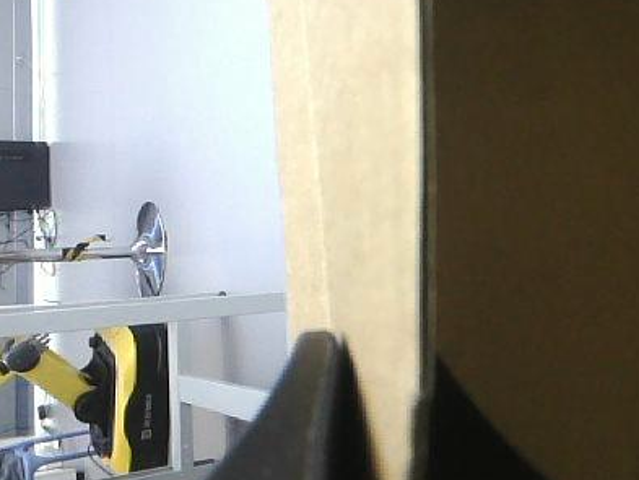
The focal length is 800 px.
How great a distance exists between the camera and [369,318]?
3.54 inches

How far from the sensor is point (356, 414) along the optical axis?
0.095 metres

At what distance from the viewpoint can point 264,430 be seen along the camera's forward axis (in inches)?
3.51

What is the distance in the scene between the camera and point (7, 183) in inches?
141.19

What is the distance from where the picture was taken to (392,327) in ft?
0.273

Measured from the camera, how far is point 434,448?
8.3cm

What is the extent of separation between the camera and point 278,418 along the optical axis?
0.299 feet

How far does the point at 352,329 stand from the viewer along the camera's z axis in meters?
0.097
